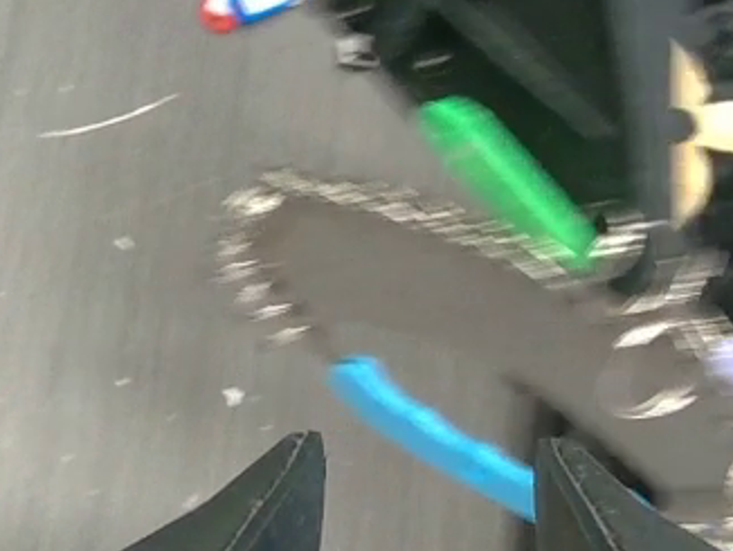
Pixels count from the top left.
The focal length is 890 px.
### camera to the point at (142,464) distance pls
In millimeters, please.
Close to 494 mm.

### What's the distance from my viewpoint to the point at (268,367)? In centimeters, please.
Approximately 53.8 cm.

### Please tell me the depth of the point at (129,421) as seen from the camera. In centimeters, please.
Close to 49.7 cm.

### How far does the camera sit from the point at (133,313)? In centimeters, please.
About 51.1 cm.

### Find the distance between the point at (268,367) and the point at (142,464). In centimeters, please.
Looks like 9.2 cm.

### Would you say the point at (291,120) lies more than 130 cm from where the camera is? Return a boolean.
false

